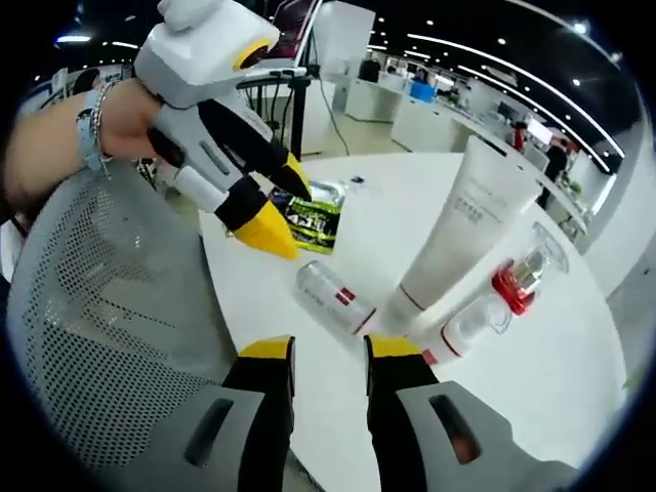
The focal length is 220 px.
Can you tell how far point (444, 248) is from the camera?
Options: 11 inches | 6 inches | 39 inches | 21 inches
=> 6 inches
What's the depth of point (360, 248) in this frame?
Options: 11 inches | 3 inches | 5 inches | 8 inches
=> 11 inches
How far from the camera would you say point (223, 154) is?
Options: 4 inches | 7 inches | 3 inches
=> 4 inches
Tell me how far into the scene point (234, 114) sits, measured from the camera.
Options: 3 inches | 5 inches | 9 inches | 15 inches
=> 5 inches
